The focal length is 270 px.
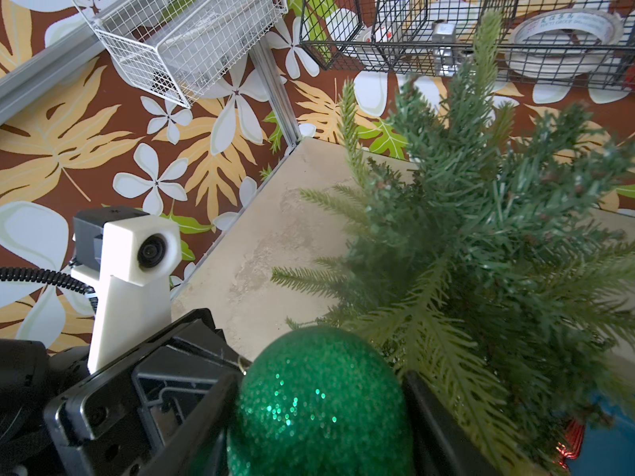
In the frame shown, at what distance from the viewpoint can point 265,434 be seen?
69 mm

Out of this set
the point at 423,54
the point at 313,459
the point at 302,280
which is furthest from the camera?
the point at 423,54

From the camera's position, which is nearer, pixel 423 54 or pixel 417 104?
pixel 417 104

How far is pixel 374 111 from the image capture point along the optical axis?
59.7 cm

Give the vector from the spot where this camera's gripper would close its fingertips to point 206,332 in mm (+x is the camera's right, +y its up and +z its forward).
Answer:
(-74, -8, 82)

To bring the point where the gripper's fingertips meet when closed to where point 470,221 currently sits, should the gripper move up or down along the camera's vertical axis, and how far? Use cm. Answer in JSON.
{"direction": "up", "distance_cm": 5.9}

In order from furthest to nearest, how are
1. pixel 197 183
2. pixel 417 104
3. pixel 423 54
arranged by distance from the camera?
pixel 197 183
pixel 423 54
pixel 417 104

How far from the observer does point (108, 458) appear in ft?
0.442

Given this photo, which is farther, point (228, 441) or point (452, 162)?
point (452, 162)

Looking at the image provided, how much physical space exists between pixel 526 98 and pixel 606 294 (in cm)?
38.0

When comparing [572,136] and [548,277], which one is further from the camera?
[548,277]

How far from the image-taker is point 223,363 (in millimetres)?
154

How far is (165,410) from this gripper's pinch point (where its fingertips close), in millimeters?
107

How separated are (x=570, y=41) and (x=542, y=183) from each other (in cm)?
30.0

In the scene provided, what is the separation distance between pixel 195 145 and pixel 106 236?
52.4cm

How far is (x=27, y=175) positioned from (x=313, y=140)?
1.927 feet

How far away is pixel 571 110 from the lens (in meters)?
0.126

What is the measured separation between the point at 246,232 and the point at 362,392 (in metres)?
0.619

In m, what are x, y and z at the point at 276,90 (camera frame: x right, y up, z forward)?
(-0.108, 0.361, 0.697)

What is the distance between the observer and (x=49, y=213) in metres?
0.434

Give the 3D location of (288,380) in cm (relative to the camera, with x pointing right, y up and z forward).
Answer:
(-0.8, -3.6, 7.3)

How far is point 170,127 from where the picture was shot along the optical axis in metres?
0.541

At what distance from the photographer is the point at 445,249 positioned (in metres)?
0.159

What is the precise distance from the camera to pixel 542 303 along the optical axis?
4.89 inches

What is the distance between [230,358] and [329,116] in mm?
644

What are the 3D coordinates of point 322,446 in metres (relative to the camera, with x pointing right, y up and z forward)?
(0.001, -0.048, 0.066)

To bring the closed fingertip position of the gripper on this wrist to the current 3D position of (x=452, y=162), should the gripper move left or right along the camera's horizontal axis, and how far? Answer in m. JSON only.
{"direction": "right", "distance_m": 0.069}
